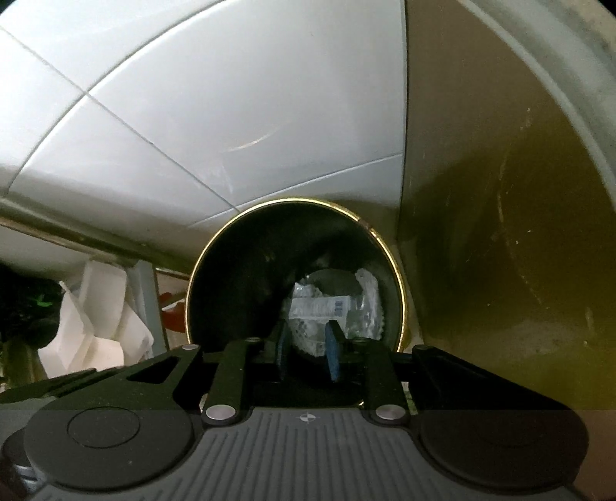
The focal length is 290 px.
How far is the spot at x=538, y=240 from where the picture was taken?
1: 0.10 m
2: 0.05 m
3: 0.02 m
1

Given the spot at x=546, y=275 and the spot at x=508, y=462, return the one farther from the camera.
1: the spot at x=546, y=275
2: the spot at x=508, y=462
1

What depth does the camera see the spot at x=216, y=227 at?
1: 0.40 m
2: 0.96 m
3: 0.62 m
1

Report the depth value at the spot at x=507, y=124.
1: 0.19 m
2: 0.09 m
3: 0.42 m
2

Depth to the spot at x=144, y=425, please.
1: 0.07 m
2: 0.05 m
2

Calculate the distance from the spot at x=538, y=240 to the spot at x=508, y=462.
1: 0.10 m
2: 0.14 m
1

